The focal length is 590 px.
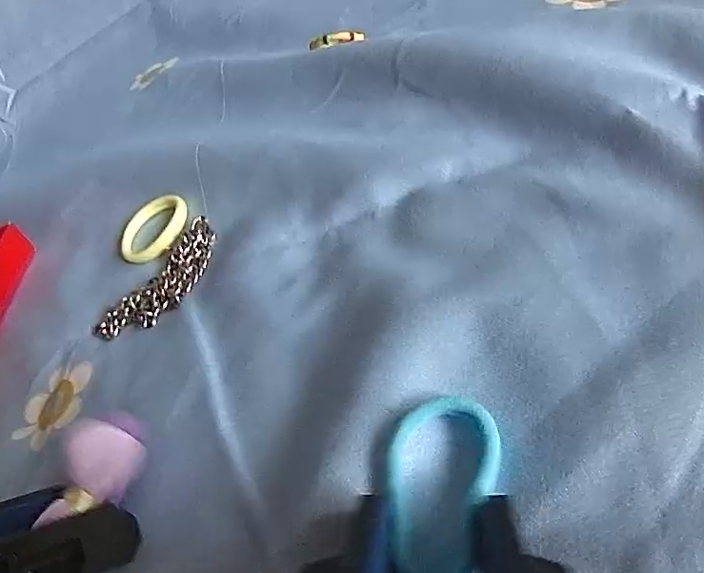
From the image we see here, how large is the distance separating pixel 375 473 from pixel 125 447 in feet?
0.277

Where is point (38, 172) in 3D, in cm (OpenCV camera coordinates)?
(-26.0, -10.0, 43.0)

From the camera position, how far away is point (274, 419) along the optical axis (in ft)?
0.544

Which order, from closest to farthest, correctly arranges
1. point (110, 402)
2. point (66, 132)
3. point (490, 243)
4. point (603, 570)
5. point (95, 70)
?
1. point (603, 570)
2. point (490, 243)
3. point (110, 402)
4. point (66, 132)
5. point (95, 70)

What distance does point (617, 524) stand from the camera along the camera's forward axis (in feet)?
0.342

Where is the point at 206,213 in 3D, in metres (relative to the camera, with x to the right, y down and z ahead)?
(-0.068, -0.035, 0.267)

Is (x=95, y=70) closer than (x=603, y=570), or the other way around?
(x=603, y=570)

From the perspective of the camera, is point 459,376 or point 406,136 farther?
point 406,136

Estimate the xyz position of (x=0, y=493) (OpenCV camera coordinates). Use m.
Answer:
(-0.156, 0.082, 0.210)

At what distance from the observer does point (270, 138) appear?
10.65 inches

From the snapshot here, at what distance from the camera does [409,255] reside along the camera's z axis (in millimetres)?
189

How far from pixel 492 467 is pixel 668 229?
0.088m

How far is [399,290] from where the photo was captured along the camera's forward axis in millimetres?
175

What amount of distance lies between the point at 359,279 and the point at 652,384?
0.100m

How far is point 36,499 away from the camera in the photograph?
6.10 inches

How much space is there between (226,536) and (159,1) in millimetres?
499

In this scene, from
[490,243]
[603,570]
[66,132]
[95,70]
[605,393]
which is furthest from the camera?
[95,70]

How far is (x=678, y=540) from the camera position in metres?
0.096

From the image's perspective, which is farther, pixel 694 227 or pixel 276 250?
pixel 276 250

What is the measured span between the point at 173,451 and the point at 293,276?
7.3 cm

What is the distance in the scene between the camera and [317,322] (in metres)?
0.186

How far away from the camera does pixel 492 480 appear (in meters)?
0.118

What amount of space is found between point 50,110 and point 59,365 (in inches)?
14.98
